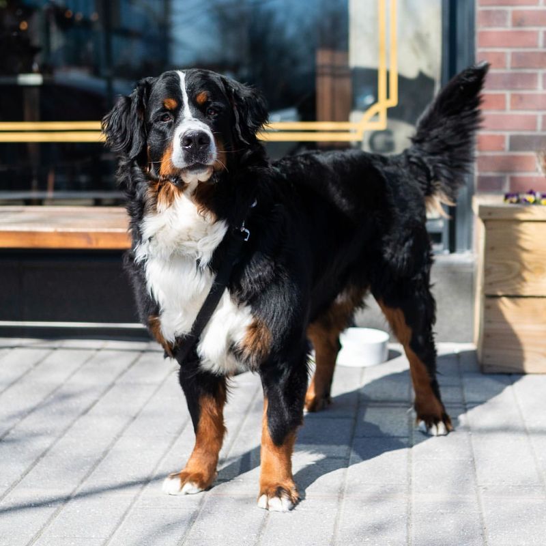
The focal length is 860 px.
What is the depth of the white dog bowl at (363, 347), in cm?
445.7
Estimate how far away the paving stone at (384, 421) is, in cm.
367.4
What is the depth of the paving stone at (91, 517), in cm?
283.6
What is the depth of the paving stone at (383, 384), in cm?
412.9
